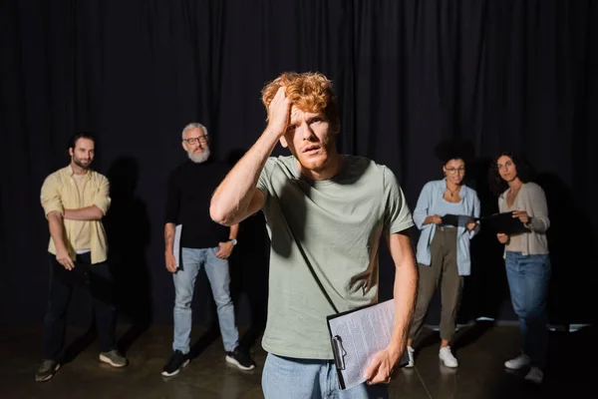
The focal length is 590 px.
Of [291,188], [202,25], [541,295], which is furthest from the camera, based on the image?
[202,25]

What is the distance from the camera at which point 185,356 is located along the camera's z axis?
13.1ft

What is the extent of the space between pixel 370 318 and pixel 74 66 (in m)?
4.11

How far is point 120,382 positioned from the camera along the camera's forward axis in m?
3.74

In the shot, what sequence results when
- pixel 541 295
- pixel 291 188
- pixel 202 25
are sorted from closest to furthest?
pixel 291 188
pixel 541 295
pixel 202 25

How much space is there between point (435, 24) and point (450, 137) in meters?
0.91

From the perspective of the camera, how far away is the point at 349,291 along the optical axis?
1.43m

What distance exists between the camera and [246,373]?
12.7ft

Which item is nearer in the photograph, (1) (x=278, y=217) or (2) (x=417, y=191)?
(1) (x=278, y=217)

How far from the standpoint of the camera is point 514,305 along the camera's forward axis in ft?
12.3

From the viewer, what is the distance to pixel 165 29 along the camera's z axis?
15.5 ft

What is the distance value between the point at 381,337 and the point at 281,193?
16.9 inches

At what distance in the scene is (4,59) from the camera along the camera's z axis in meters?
4.80

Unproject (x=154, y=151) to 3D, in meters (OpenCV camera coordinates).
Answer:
(-1.17, -0.39, 4.79)

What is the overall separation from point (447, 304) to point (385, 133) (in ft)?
4.91

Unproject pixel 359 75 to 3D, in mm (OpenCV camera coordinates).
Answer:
(486, -999, 4727)

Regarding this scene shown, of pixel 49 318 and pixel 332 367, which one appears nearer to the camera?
pixel 332 367

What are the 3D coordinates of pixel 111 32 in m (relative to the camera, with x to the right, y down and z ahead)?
(-1.52, -1.35, 4.73)

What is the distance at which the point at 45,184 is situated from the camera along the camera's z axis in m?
3.76

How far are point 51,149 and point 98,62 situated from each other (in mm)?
812

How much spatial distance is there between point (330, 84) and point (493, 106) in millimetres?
3660

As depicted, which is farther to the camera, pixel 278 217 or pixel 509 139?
pixel 509 139

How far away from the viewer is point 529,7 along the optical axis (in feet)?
15.3
